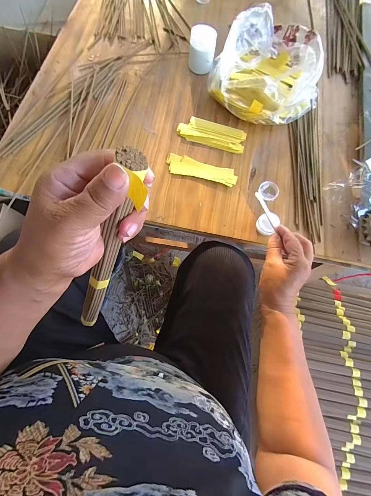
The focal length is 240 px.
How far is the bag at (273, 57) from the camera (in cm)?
50.7
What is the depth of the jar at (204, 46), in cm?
53.7
